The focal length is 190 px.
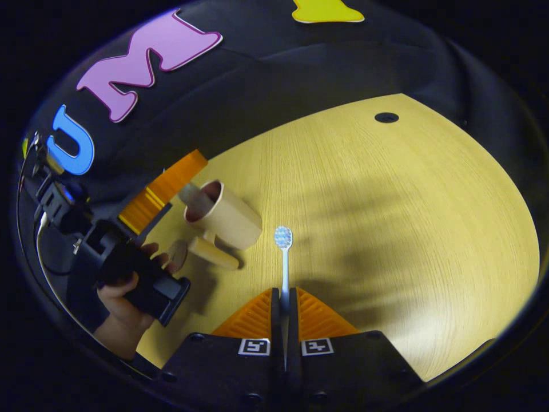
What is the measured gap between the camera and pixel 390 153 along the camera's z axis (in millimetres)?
237

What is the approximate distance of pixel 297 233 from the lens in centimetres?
24.0

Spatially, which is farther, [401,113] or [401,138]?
[401,113]

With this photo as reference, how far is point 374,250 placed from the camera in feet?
0.580

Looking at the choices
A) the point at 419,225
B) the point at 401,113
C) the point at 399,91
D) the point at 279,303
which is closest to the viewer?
the point at 279,303

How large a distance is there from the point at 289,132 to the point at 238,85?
180 mm

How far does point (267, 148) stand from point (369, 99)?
31.2 centimetres

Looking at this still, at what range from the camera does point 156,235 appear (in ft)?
1.470

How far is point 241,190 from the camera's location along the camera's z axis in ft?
1.176

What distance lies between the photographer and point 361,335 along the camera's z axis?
5.9 centimetres

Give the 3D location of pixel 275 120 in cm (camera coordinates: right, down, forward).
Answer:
(0.0, -25.4, 43.4)

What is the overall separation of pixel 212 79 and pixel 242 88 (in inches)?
2.95

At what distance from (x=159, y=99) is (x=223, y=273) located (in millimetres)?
445

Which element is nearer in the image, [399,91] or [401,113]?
[401,113]

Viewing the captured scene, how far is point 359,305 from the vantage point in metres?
0.149

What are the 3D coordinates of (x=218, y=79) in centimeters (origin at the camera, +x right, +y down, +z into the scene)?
(-12.4, -30.9, 29.1)

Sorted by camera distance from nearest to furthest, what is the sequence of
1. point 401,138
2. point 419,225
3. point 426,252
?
point 426,252 < point 419,225 < point 401,138

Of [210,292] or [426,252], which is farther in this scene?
[210,292]

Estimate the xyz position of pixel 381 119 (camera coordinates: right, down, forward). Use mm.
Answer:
(216, -203, 290)

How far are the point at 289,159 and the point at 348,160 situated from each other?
0.384 feet

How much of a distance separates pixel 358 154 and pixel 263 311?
282mm

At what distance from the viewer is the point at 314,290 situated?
7.21 inches

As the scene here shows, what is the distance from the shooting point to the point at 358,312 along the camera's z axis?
14.4cm
